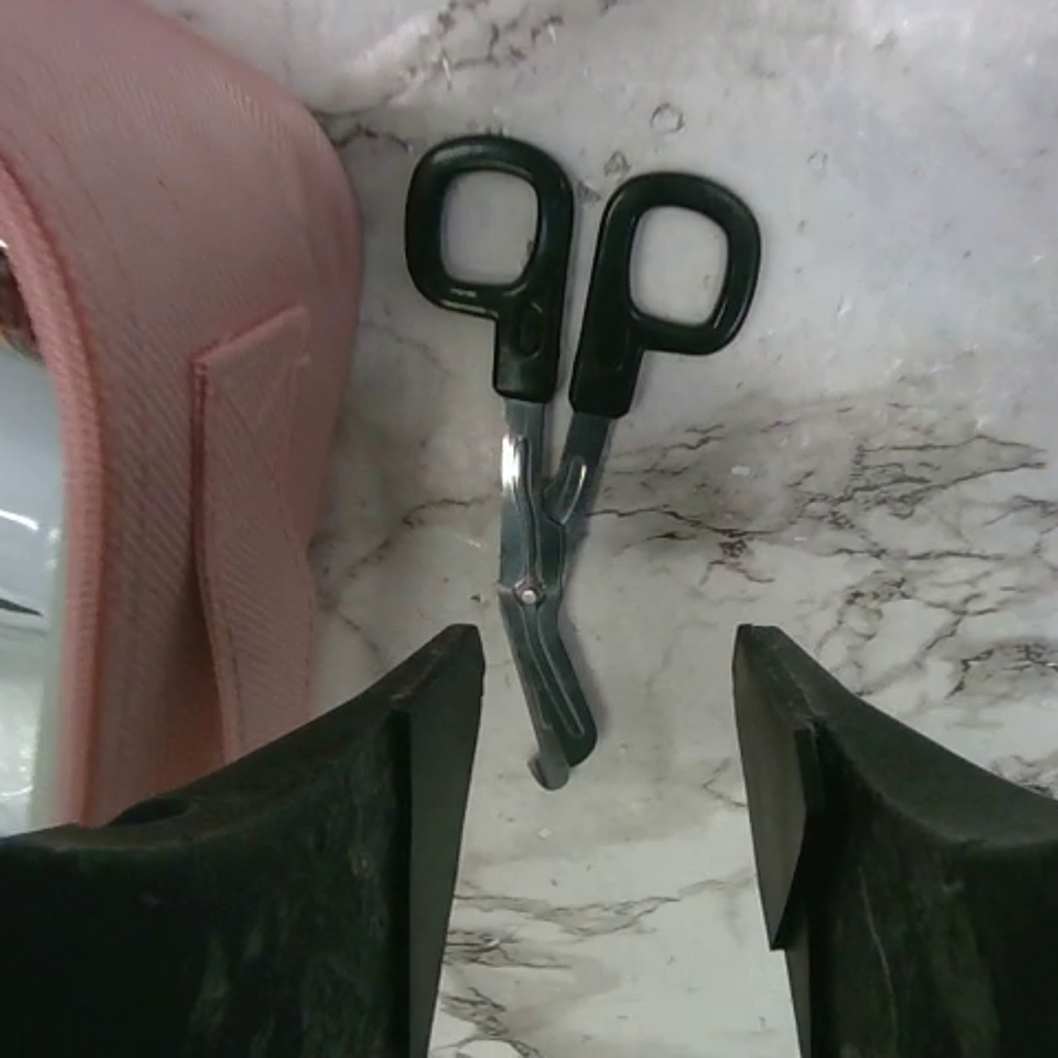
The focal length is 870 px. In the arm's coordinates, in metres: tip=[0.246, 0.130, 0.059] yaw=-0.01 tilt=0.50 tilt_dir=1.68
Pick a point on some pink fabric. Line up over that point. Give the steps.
Pink fabric: at (170, 203)
Going straight down, the gripper lands at: (625, 541)
Error right in the picture ~ -0.051 m
Error up in the picture ~ 0.070 m
Picture right, in the arm's axes = (cos(yaw), sin(yaw)) = (cos(-0.01), sin(-0.01)) = (1.000, -0.010)
Picture up, in the arm's axes = (-sin(yaw), cos(yaw)) = (0.010, 1.000)
Move = error right * picture right + error up * picture up = -0.051 * (1.000, -0.010) + 0.070 * (0.010, 1.000) = (-0.050, 0.071) m
Goal = tip + move = (0.246, 0.130) + (-0.050, 0.071) = (0.196, 0.201) m
Length of the move = sqrt((-0.050)**2 + 0.071**2) = 0.087 m
Lined up already (within 0.02 m)? 0.087 >= 0.02, so no
